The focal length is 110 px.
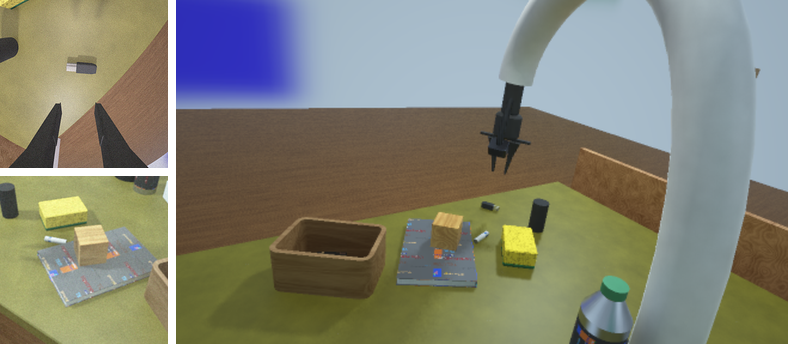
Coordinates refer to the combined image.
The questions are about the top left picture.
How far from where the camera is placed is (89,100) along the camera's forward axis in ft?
0.644

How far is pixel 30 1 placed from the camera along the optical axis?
0.114m

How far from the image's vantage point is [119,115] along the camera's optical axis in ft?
4.052

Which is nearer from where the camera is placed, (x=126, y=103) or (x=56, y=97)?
(x=56, y=97)

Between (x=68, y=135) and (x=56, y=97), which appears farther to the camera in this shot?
(x=68, y=135)

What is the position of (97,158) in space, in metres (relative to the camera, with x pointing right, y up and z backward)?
(0.276, -1.458, -1.727)

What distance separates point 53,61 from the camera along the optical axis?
160 millimetres

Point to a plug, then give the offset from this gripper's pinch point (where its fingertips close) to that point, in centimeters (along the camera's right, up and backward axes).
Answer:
[81,68], offset (0.2, 4.2, -7.3)

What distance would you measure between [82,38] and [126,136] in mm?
1721

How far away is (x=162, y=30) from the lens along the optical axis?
2.670 ft

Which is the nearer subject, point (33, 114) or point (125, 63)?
point (125, 63)

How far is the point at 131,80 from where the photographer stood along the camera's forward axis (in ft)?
3.407

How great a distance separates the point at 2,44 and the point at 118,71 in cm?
18.3

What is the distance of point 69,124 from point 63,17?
0.681ft

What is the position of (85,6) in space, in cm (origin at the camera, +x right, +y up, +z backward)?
(0.4, 11.4, -12.7)

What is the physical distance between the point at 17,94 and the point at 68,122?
123 millimetres

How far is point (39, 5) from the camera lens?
0.392ft

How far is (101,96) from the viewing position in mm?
195
